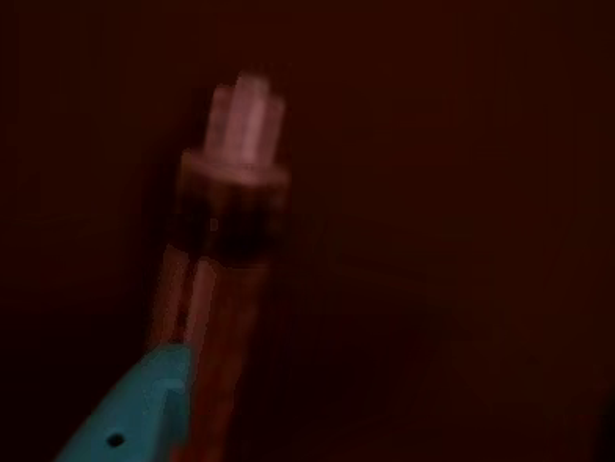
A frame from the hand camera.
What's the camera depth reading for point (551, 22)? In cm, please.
13 centimeters
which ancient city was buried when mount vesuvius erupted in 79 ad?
pompeii was buried, along with nearby herculaneum.
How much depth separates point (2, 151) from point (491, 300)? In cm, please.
3 centimeters
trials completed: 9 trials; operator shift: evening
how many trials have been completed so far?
9 trials
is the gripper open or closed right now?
i can't tell for sure, since only one finger is clearly in view.
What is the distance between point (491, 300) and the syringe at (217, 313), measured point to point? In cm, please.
7 centimeters
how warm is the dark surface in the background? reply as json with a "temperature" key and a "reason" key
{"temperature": null, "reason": "can't tell temperature from a photo"}
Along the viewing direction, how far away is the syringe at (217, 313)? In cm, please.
14 centimeters
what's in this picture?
a dim, blurry close-up of what looks like a clear plastic syringe with a dark plunger tip against a dark reddish-brown background, with a teal gripper finger at the lower left.
